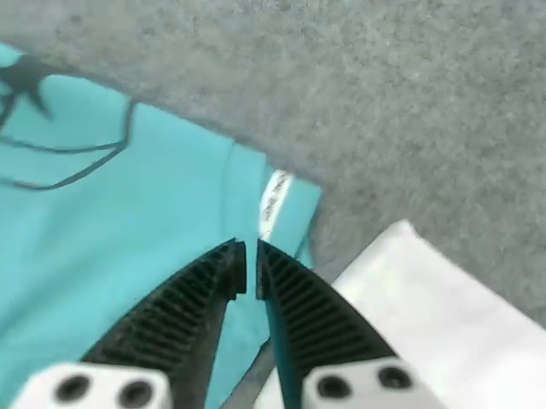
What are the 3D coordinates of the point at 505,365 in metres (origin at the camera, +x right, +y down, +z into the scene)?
(0.141, 0.100, 0.240)

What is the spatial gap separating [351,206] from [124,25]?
15.2cm

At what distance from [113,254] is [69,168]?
0.051 m

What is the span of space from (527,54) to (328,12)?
0.121m

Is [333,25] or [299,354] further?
[333,25]

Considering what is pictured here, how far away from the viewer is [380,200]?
0.222 metres

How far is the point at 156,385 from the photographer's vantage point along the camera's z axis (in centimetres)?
7.2

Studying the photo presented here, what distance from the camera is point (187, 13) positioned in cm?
19.7

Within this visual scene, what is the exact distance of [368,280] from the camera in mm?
222

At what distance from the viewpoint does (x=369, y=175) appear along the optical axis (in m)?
0.220

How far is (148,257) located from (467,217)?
0.610 ft

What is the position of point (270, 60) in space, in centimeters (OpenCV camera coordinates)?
(-0.5, -7.7, 20.5)

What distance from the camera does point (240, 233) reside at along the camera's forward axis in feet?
0.705

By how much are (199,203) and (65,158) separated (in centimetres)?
7.1

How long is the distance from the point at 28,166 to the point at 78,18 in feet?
0.259

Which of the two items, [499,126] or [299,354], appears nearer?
[299,354]

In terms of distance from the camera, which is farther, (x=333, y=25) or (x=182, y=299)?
(x=333, y=25)

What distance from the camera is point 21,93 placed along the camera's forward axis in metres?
0.191

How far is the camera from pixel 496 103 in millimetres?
223

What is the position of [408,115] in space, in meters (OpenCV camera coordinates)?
(0.072, -0.051, 0.217)

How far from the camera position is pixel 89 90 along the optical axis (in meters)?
0.195
